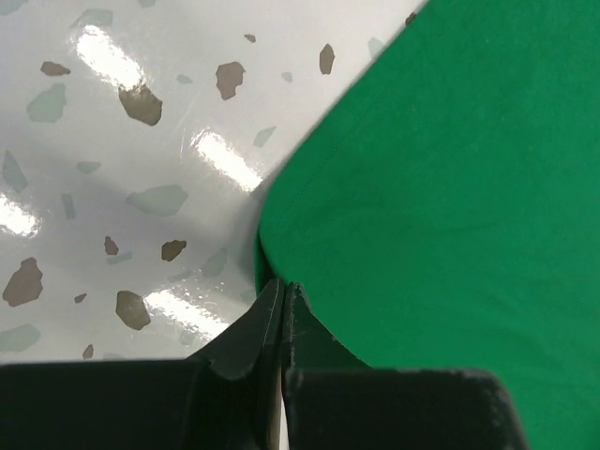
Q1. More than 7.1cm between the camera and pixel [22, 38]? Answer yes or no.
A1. yes

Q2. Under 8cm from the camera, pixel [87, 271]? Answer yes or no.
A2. no

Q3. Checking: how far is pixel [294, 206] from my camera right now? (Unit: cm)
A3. Maybe 19.2cm.

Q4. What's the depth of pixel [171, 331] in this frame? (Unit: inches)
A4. It's roughly 7.0in from the lens.

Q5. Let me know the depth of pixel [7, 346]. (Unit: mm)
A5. It's about 148mm away.

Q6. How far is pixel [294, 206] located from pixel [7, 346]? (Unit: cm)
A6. Roughly 13.8cm.

